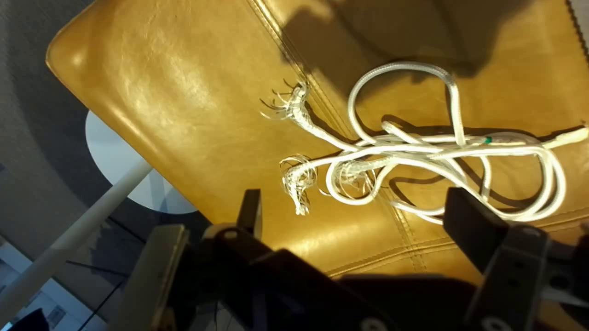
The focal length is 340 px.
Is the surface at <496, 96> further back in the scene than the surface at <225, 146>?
No.
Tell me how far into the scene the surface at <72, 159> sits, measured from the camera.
1490 mm.
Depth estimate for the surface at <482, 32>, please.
272 mm.
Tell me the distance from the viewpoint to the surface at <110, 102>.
368 mm.
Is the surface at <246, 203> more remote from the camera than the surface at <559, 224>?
No.
